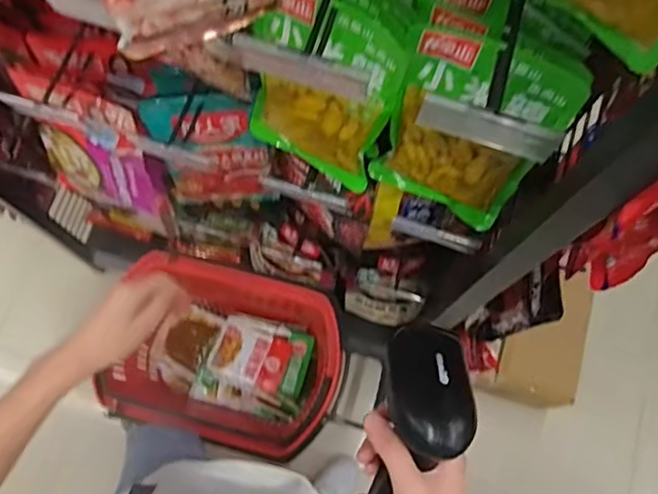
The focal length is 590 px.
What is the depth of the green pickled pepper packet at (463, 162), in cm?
57.4
